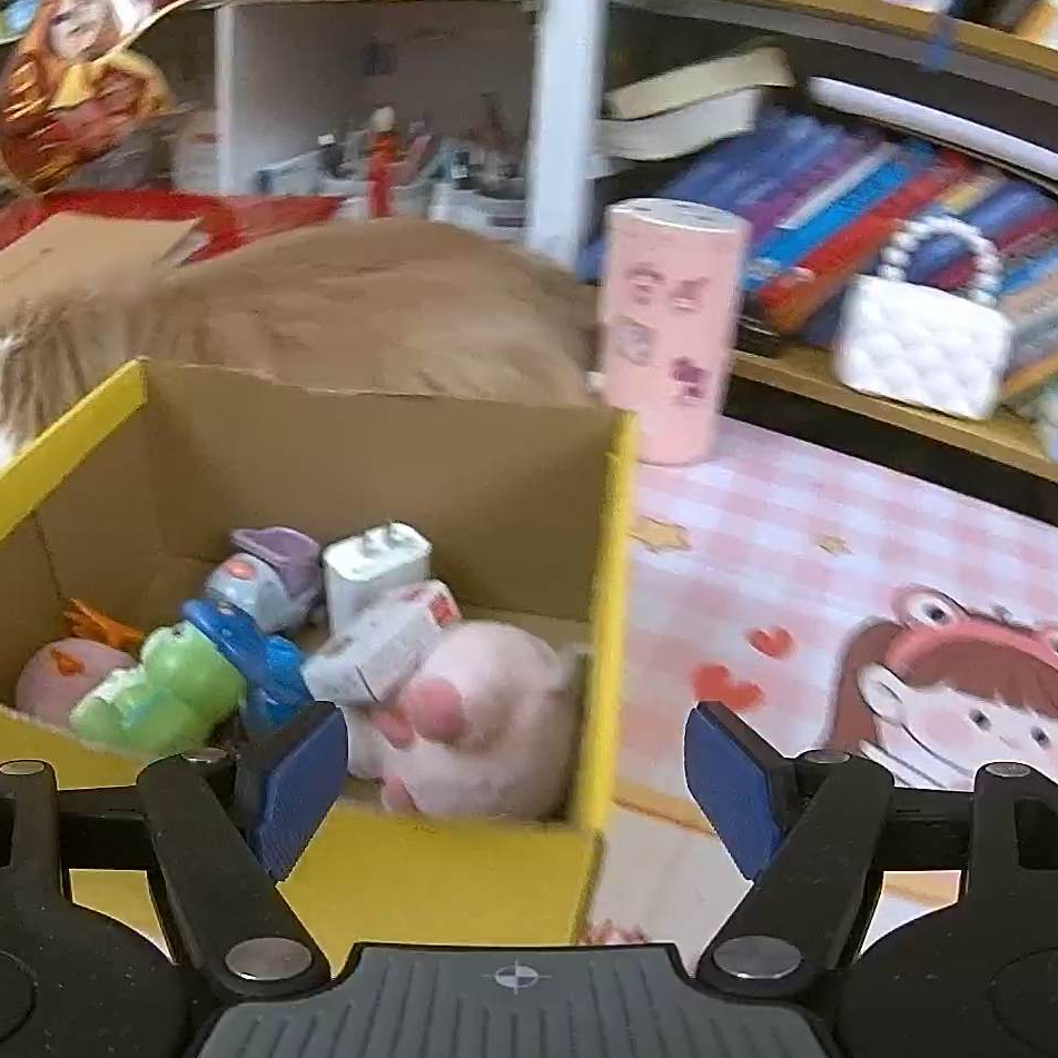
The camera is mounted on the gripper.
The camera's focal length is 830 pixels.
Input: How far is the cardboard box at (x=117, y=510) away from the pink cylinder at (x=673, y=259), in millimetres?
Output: 338
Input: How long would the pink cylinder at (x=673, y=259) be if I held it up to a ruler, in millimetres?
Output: 170
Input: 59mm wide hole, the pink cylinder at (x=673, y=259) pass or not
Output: no
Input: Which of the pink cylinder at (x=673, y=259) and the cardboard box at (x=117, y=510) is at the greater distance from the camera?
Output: pink cylinder
